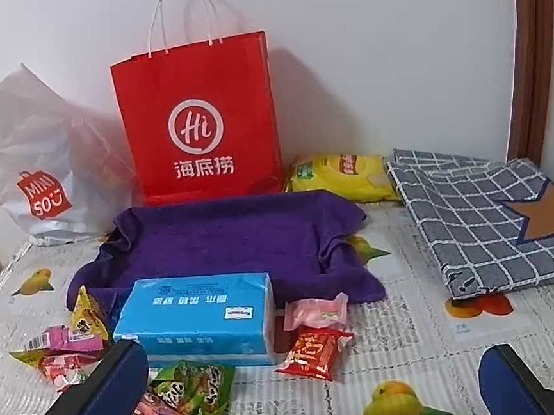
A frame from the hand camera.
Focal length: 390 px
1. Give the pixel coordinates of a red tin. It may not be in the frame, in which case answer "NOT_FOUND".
NOT_FOUND
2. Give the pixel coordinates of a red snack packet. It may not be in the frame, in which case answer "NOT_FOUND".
<314, 353>
